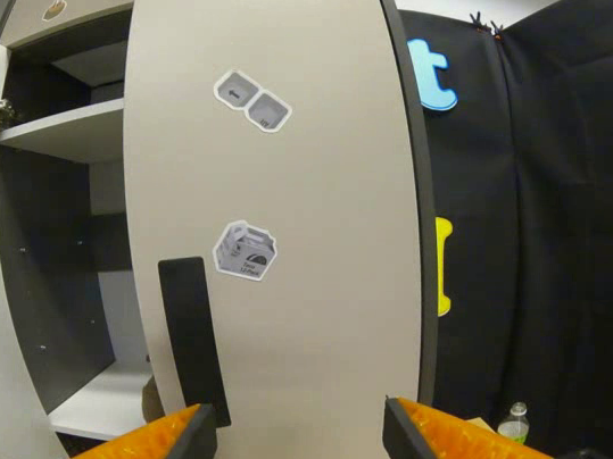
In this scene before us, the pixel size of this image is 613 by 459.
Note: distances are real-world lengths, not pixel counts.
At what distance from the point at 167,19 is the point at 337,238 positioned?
0.32 metres

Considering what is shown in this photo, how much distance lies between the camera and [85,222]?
1.911 ft

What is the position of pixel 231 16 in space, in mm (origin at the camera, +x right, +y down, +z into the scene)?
(-74, -253, 313)

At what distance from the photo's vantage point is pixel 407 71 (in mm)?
335

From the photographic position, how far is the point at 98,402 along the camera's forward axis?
420 millimetres

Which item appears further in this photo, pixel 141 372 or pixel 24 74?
pixel 141 372

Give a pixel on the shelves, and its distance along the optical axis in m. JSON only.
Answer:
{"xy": [69, 131], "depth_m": 0.369}

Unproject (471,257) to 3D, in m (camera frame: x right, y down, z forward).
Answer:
(0.503, 0.091, 1.024)

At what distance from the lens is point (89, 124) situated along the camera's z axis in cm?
36.6

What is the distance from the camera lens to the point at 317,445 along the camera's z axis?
329 millimetres

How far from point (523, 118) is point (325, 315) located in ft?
3.53

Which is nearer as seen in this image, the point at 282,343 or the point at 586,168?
the point at 282,343

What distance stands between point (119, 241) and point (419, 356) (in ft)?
1.81

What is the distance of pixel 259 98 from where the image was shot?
31.5 centimetres

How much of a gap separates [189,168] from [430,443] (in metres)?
0.30

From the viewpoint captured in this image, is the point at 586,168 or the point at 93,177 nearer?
the point at 93,177

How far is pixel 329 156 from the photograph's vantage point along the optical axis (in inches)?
12.69

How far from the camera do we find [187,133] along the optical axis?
0.31 metres

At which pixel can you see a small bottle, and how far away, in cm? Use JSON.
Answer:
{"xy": [515, 422], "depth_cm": 52.5}
